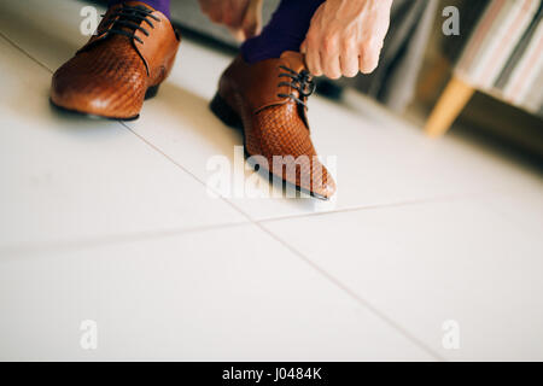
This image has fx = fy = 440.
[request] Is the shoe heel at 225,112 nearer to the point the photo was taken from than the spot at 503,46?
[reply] Yes
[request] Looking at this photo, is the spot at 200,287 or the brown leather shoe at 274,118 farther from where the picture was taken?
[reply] The brown leather shoe at 274,118 is further.
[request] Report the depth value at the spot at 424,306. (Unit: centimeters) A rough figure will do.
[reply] It's roughly 45 cm from the lens.
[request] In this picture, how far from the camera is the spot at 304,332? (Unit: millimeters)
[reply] Somewhere near 383 mm.
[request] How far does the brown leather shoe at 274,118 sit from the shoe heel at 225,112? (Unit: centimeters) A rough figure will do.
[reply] Best guess: 12 cm.
